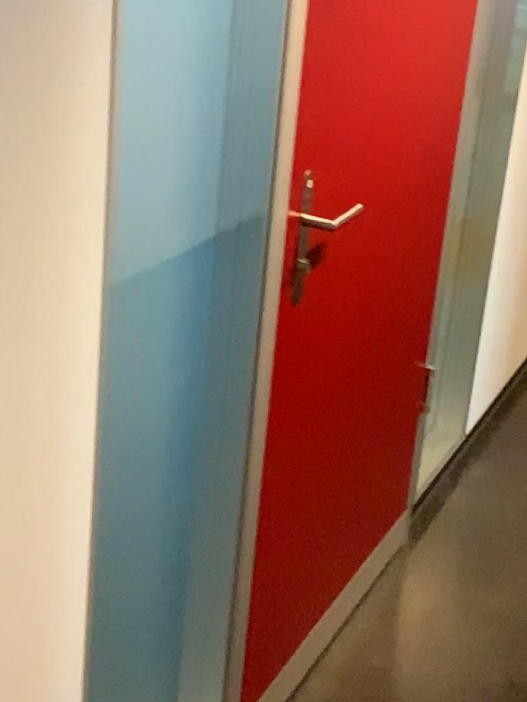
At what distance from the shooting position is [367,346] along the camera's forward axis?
2.52 metres

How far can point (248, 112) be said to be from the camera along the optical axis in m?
1.81

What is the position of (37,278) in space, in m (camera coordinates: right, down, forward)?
(-0.24, -0.08, 1.30)

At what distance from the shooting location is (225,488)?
2.00 m

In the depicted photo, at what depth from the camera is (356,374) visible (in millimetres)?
2482

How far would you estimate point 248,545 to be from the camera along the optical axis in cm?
209

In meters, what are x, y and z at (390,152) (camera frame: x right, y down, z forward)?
(0.25, -0.38, 2.31)

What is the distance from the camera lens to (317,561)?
2503 mm

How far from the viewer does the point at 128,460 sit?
1.87 m

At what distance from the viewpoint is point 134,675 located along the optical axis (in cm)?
201

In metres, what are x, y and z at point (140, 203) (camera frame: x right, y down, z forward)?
(-0.17, -0.20, 1.66)

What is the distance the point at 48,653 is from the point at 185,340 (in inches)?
20.8

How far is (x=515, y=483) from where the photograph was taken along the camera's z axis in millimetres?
3449
